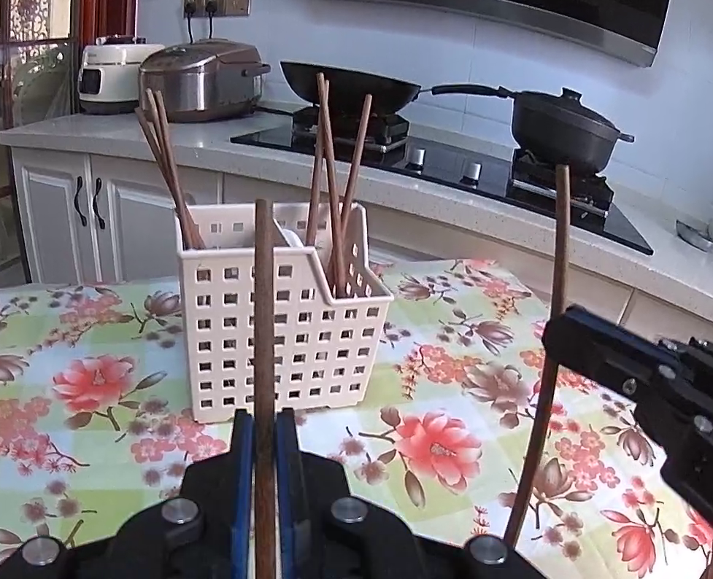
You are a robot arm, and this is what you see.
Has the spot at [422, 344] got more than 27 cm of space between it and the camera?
yes
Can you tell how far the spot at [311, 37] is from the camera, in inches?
46.0 in
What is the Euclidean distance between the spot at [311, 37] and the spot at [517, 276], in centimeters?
93.2 cm
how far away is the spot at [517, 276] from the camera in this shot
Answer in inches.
26.9 in
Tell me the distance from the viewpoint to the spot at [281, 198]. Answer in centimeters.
77.0 cm
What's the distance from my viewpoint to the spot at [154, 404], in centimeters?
32.7 cm
